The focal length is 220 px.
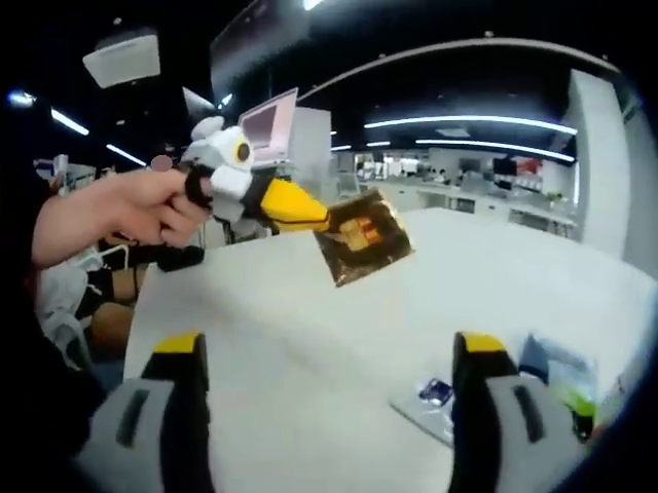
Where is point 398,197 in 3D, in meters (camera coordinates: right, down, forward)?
(0.941, -0.632, 2.738)

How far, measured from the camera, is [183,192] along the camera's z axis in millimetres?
163

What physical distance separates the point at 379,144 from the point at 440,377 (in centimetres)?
568.8

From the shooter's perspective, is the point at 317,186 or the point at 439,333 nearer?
the point at 439,333

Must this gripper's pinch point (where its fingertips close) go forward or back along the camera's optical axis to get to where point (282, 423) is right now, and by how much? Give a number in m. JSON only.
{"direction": "back", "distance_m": 0.027}

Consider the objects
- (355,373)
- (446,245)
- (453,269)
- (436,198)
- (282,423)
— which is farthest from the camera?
(436,198)

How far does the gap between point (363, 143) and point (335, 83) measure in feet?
6.415

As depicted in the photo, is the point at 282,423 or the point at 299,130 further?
the point at 299,130

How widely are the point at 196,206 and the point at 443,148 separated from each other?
18.301 ft

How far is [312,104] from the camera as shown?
174.60 inches

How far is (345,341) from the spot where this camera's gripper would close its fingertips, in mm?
62

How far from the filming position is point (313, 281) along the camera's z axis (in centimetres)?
29.4

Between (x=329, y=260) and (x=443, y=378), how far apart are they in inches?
5.16

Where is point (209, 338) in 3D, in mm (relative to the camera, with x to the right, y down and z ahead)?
(-116, 92, 174)

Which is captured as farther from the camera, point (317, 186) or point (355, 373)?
point (317, 186)

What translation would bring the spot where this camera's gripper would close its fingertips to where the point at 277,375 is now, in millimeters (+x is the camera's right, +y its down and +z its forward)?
(-51, 46, 14)

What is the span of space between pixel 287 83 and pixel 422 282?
448.5 centimetres

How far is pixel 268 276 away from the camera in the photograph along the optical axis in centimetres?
30.7

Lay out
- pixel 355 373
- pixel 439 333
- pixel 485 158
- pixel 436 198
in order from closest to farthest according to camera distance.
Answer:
1. pixel 355 373
2. pixel 439 333
3. pixel 436 198
4. pixel 485 158

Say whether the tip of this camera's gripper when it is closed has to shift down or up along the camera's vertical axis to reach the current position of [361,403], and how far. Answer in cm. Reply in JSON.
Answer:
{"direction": "down", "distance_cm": 5.3}

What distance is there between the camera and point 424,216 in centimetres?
75.3

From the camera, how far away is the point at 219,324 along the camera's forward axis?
197 mm

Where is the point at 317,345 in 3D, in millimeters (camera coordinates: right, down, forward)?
(-10, 89, 176)

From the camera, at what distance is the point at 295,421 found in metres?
0.103

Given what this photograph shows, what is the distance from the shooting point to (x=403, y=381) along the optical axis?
13.1cm

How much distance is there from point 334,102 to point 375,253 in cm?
532.3

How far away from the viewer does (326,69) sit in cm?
273.6
